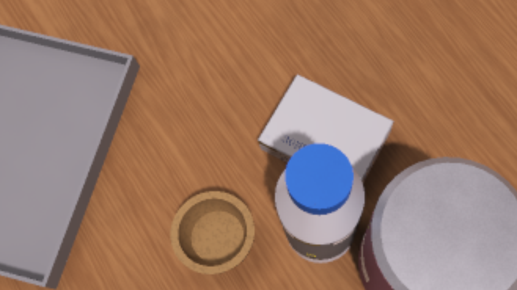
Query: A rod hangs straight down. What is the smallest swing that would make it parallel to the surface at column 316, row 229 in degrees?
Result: 21°
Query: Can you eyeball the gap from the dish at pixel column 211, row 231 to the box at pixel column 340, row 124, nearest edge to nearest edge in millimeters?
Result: 39 millimetres
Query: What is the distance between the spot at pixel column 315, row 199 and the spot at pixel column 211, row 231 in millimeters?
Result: 136 millimetres
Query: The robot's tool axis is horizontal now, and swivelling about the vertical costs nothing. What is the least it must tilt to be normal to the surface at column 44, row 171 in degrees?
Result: 90°
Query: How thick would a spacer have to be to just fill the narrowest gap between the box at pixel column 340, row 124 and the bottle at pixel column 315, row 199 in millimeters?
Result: 6 millimetres
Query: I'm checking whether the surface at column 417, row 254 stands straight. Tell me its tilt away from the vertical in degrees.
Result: 90°
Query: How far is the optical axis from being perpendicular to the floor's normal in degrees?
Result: 70°
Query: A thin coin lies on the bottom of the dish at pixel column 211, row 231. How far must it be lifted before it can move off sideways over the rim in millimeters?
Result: 17 millimetres
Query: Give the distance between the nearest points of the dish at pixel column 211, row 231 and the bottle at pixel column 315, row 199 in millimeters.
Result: 18 millimetres
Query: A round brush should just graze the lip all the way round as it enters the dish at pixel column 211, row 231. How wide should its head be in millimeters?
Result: 42 millimetres
